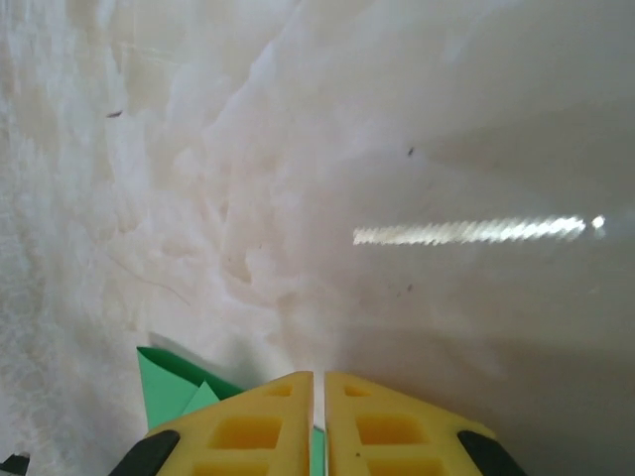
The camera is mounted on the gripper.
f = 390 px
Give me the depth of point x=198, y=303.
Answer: 0.138 meters
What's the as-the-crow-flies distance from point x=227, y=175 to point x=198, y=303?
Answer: 0.048 meters
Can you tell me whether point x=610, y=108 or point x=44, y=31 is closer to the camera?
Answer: point x=610, y=108
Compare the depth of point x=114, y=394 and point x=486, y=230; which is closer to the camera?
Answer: point x=486, y=230
